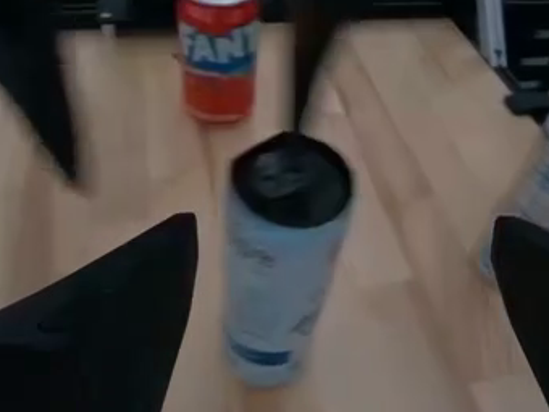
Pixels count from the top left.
Would moving the gripper left in the camera's view bring it closer to the orange can at (217,8)? Answer: yes
Towing the white-and-blue can at (288,199) and the orange can at (217,8) away from the lens together, is the orange can at (217,8) the trailing one? Answer: no
A caption banner slides in from one edge of the photo. From which edge, bottom or top, must it come to cover the white-and-blue can at (288,199) before the orange can at (217,8)? Answer: bottom
